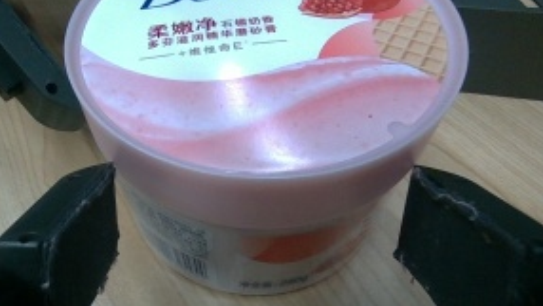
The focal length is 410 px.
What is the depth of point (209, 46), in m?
0.087
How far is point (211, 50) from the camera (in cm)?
8.6
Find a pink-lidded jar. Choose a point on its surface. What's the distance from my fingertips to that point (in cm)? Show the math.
Where the fingertips would meet: pixel (250, 203), depth: about 11.2 cm
Pink-lidded jar: pixel (266, 59), depth: about 8.4 cm
Forward = object depth - fingertip depth = 8.4 - 11.2 = -2.8 cm
Right of the fingertips: about 0.1 cm
Down from the fingertips: about -3.1 cm
Distance = sqrt(forward^2 + right^2 + down^2) = sqrt((-2.8)^2 + 0.1^2 + (-3.1)^2) = 4.2 cm
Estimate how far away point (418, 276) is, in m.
0.091
